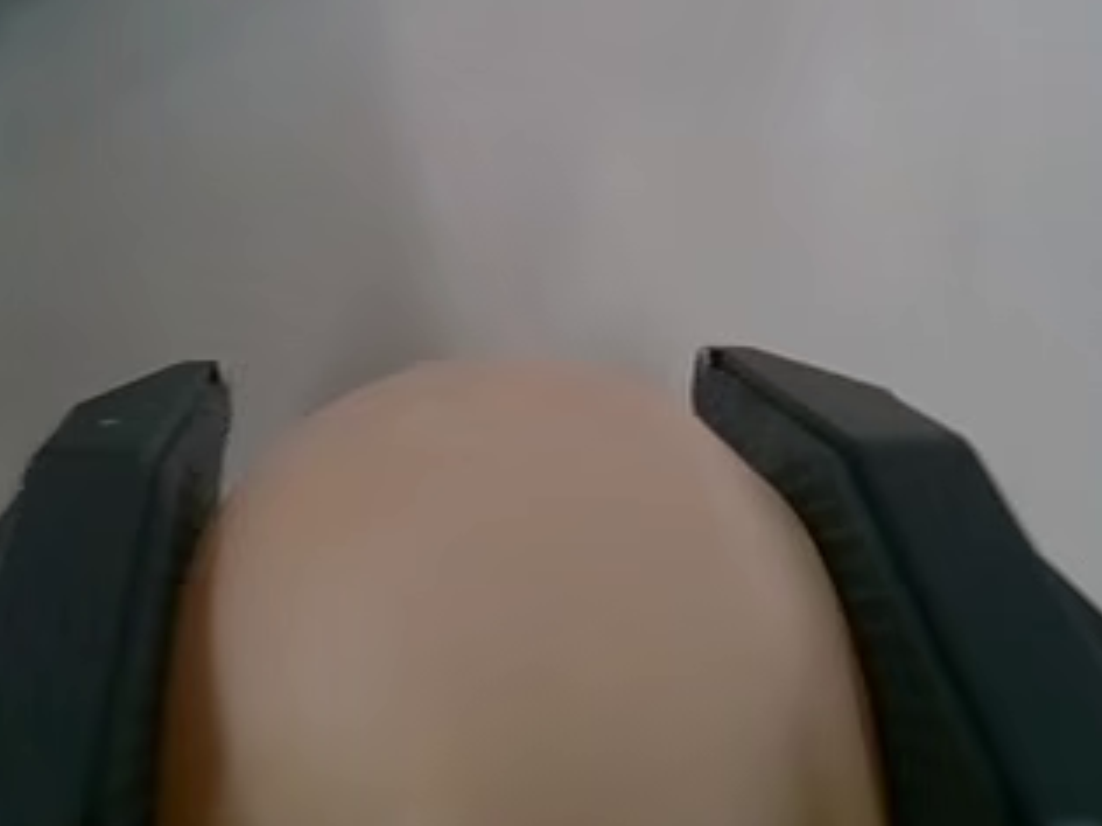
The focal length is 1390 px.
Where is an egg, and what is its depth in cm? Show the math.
Position in the image: (505, 761)
Endpoints: (173, 752), (872, 752)
Size in pixels = 872 - 173 = 699 px
Physical size ≈ 3.3 cm
Depth = focal length × physical size / size in pixels = 1390 × 3.3 / 699 = 6.6 cm
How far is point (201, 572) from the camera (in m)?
0.074
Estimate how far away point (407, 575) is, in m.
0.068
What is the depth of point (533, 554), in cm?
6.8
